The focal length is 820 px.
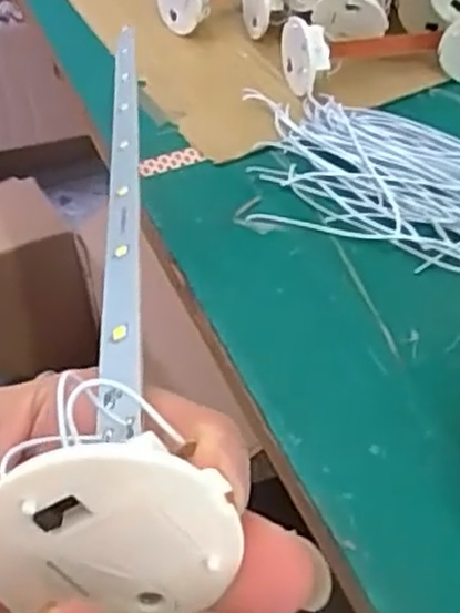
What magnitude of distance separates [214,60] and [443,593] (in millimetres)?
313

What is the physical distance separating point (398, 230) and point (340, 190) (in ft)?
0.115

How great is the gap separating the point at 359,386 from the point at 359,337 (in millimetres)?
22

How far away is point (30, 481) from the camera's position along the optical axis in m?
0.110

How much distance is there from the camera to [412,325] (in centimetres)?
31.7

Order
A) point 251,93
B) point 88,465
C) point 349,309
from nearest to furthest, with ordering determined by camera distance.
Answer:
point 88,465, point 349,309, point 251,93

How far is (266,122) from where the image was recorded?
40.7 centimetres

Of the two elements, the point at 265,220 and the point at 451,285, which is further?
the point at 265,220

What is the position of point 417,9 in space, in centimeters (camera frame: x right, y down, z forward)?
(10.6, -16.8, 45.5)

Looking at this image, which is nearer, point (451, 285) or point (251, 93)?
point (451, 285)

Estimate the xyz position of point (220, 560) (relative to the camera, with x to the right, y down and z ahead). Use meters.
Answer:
(-0.001, 0.036, 0.121)

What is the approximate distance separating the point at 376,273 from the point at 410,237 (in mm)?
23

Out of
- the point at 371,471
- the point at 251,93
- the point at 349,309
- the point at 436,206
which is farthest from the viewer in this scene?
the point at 251,93

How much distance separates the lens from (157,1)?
1.580 feet

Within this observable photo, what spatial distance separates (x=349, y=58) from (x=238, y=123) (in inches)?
2.95

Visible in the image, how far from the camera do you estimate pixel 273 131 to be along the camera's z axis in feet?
1.327

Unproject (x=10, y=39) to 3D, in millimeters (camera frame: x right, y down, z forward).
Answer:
(-369, -449, 1345)

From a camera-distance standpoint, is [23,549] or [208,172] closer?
[23,549]

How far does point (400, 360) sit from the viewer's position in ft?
1.006

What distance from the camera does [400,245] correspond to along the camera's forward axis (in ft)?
1.134

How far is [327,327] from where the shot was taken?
1.039 ft

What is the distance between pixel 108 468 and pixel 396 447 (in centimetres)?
19.1

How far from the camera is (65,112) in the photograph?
1.380 meters
